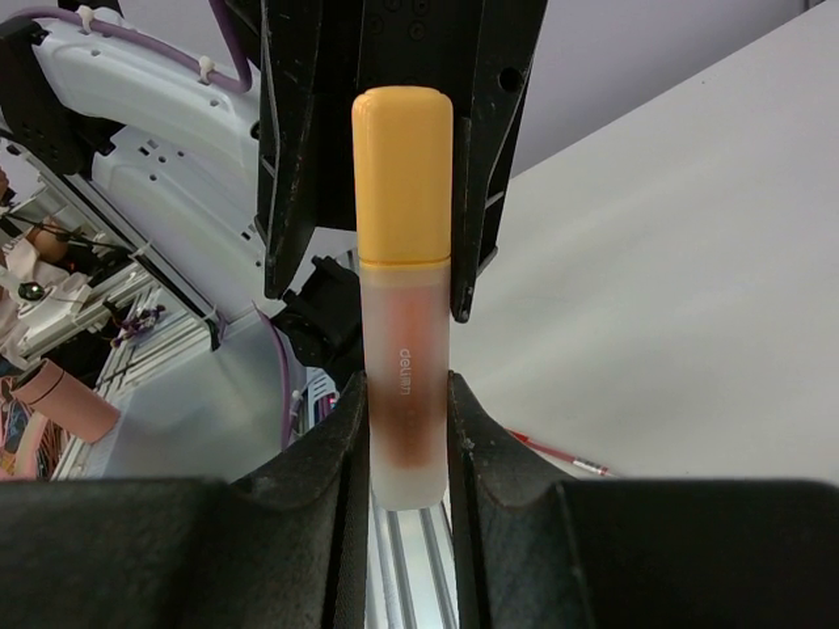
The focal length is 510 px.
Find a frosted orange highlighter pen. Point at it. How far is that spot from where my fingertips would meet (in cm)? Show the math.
Where the fingertips would meet: pixel (410, 387), depth ~ 14.9 cm
Frosted orange highlighter pen: pixel (400, 123), depth ~ 11.2 cm
Forward = object depth - fingertip depth = 11.2 - 14.9 = -3.7 cm
Right of the fingertips ~ -0.2 cm
Down from the fingertips ~ -6.3 cm
Distance = sqrt(forward**2 + right**2 + down**2) = sqrt((-3.7)**2 + (-0.2)**2 + (-6.3)**2) = 7.3 cm
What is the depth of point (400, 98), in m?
0.11
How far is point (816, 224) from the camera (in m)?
0.44
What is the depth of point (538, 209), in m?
0.66
